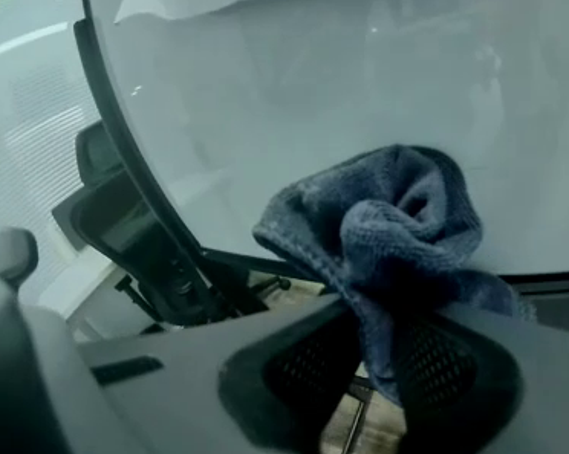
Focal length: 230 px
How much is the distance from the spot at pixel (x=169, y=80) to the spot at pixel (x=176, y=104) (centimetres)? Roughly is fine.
2 cm.
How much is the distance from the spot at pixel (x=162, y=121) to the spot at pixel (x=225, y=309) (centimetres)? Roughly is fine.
98 cm.
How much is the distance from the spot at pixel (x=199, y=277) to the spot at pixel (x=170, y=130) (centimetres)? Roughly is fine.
84 cm.
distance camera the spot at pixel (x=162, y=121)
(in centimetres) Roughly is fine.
18 cm.
